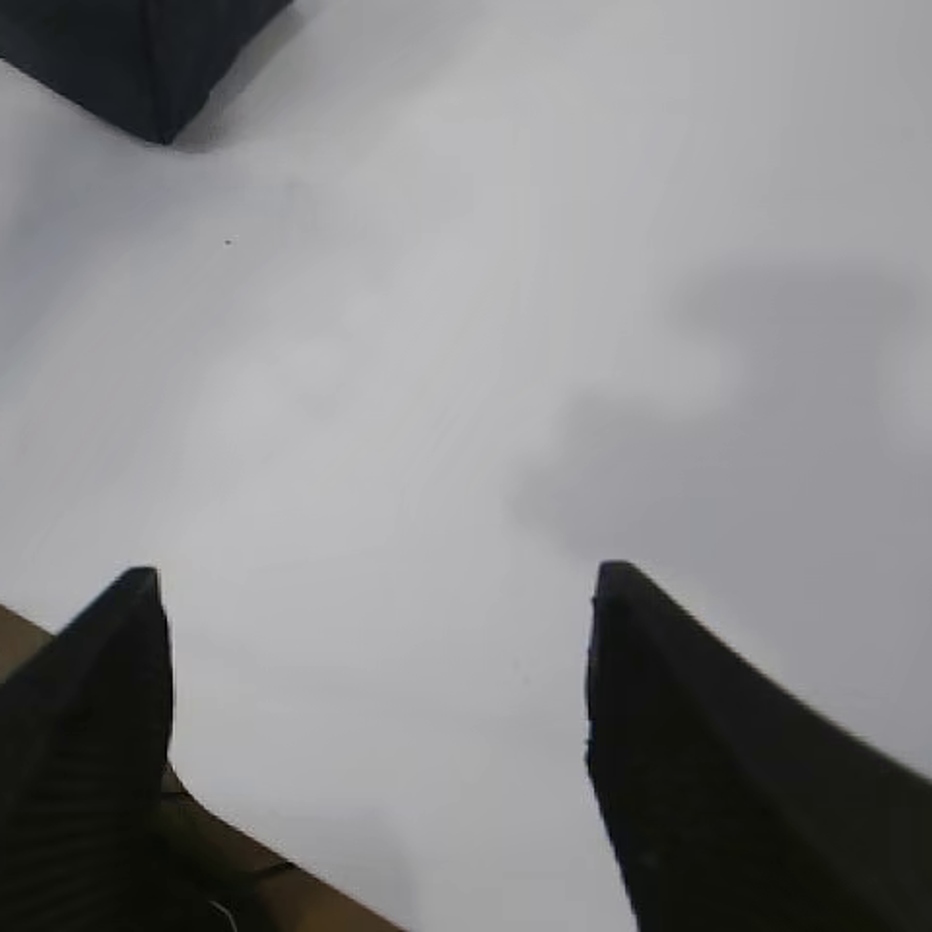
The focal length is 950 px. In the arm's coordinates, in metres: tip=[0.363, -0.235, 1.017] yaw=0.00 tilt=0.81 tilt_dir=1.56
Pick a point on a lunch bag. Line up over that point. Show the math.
Lunch bag: pixel (117, 47)
Where the gripper would land: (354, 755)
Offset right in the picture ~ -0.104 m
Offset up in the picture ~ 0.295 m
Picture right, in the arm's axes = (cos(yaw), sin(yaw)) = (cos(0.00), sin(0.00)) = (1.000, 0.000)
Picture up, in the arm's axes = (-sin(yaw), cos(yaw)) = (0.000, 1.000)
Move = offset right * picture right + offset up * picture up = -0.104 * (1.000, 0.000) + 0.295 * (0.000, 1.000) = (-0.104, 0.295) m
New position = tip + move = (0.363, -0.235) + (-0.104, 0.295) = (0.259, 0.060) m
Length of the move = sqrt((-0.104)**2 + 0.295**2) = 0.313 m
Lined up before moving (within 0.02 m)? 0.313 >= 0.02, so no
